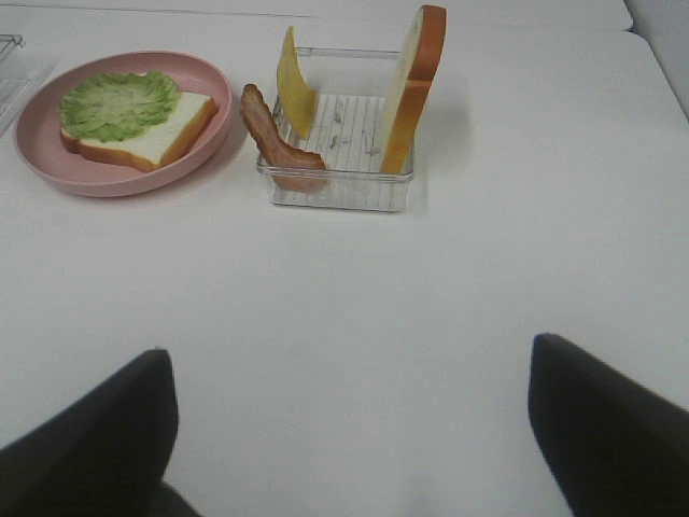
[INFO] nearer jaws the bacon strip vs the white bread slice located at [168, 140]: the bacon strip
